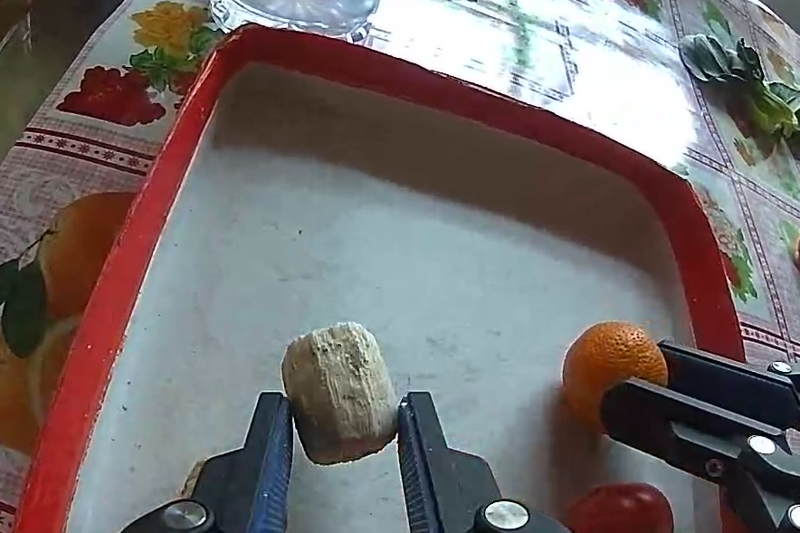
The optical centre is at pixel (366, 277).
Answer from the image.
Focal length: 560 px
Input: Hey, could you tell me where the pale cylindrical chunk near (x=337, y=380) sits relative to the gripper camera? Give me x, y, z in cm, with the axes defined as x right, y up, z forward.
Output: -0.1, -2.5, 11.7
